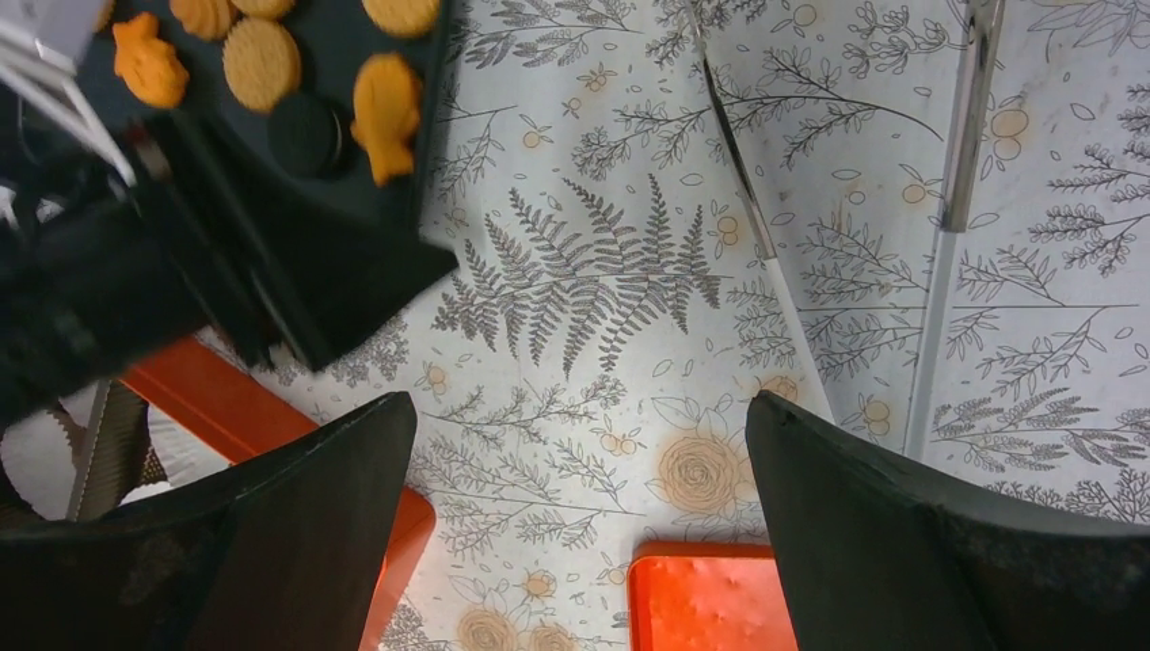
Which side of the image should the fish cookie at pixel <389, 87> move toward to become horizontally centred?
Right.
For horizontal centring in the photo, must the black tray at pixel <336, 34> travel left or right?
Right.
